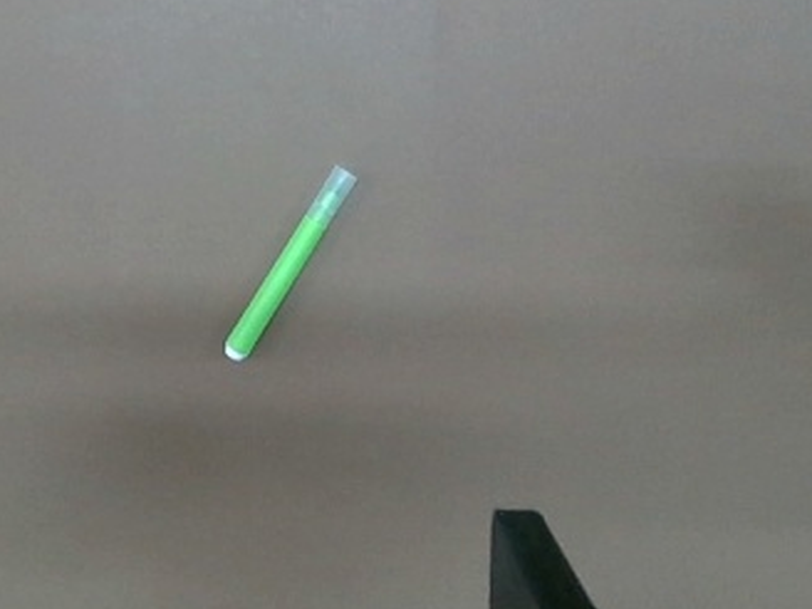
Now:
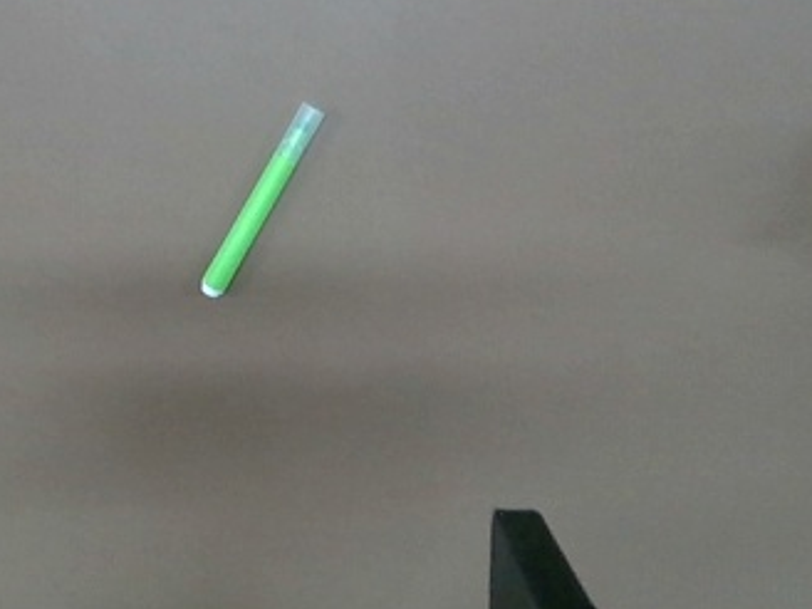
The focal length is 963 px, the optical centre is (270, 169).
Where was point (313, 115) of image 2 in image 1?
[345, 178]
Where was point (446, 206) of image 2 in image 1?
[477, 275]
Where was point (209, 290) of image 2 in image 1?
[232, 353]
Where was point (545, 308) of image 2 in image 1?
[574, 382]
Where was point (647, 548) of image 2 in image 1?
out of view
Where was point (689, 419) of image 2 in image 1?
[718, 501]
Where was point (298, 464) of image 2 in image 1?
[316, 535]
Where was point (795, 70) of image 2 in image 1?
out of view
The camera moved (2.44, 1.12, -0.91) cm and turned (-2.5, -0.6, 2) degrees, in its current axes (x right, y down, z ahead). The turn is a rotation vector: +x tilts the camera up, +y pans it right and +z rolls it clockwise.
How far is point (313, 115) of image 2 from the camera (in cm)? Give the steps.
Match in image 1: (345, 178)
Lens distortion: small
With the camera's turn undone = (345, 178) rotated by (2.5, 0.6, -2) degrees = (355, 133)
Parallax in x = 355 - 313 = 42 px
Pixels from centre = 355 - 270 = 85 px
Depth = (focal length * move right - pixels from centre * move ahead) / parallax = (963 * 2.44 - 85 * (-0.91)) / 42 = (2349.72 - (-77.35)) / 42 = 2427.07 / 42 = 57.8 cm
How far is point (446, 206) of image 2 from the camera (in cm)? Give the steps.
Match in image 1: (477, 275)
Lens distortion: small
With the camera's turn undone = (477, 275) rotated by (2.5, 0.6, -2) degrees = (490, 225)
Parallax in x = 490 - 446 = 44 px
Pixels from centre = 490 - 270 = 220 px
Depth = (focal length * move right - pixels from centre * move ahead) / parallax = (963 * 2.44 - 220 * (-0.91)) / 44 = (2349.72 - (-200.2)) / 44 = 2549.92 / 44 = 58.0 cm
